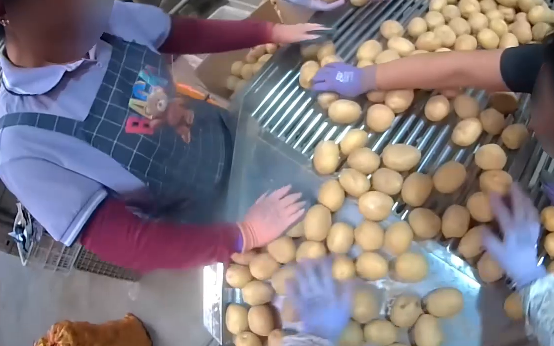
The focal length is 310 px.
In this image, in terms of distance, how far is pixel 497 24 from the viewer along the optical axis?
587 mm

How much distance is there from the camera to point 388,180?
1.875 feet

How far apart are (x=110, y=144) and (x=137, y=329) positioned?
1.430 m

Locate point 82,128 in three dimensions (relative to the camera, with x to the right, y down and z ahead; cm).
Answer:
(-30.0, -6.9, 39.3)

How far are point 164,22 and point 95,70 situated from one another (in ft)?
0.763

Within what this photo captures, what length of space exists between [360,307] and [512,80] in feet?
1.632

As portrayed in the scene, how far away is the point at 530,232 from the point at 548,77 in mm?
313

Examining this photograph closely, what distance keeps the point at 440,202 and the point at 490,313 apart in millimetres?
255

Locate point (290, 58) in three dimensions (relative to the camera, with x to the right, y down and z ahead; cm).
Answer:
(3.0, -32.7, 83.3)

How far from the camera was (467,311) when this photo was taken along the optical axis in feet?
1.502

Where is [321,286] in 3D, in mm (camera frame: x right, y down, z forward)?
(77, 211, 535)

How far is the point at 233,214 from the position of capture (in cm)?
73.4

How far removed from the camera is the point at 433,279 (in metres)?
0.523

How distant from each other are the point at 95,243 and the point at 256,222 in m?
0.305

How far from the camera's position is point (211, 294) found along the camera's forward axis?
2.078 feet

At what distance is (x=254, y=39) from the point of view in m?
0.681

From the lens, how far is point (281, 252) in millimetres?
631

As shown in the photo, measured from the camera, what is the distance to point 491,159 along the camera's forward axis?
1.652 feet
